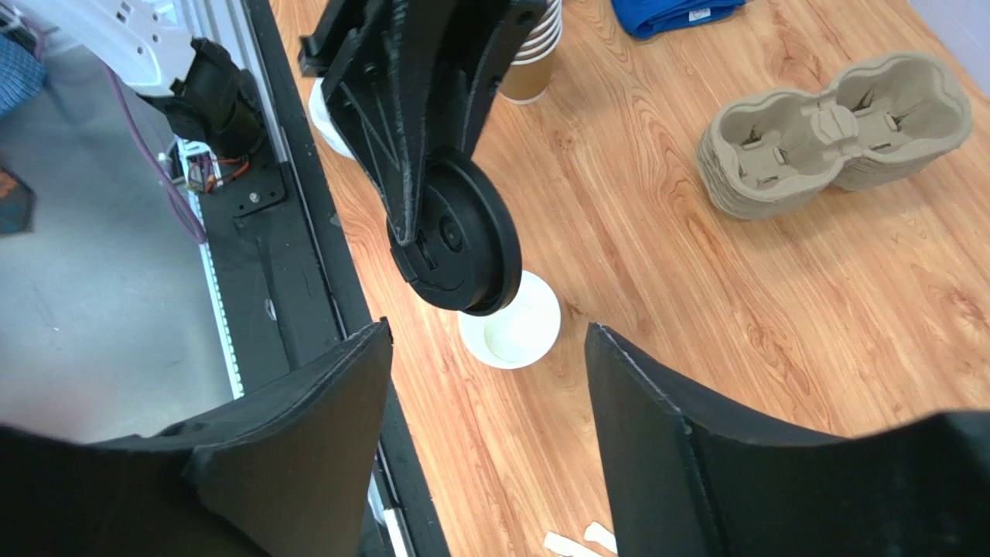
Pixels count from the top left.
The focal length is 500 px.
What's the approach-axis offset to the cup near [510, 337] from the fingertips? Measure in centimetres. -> 15.6
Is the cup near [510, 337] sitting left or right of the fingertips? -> right
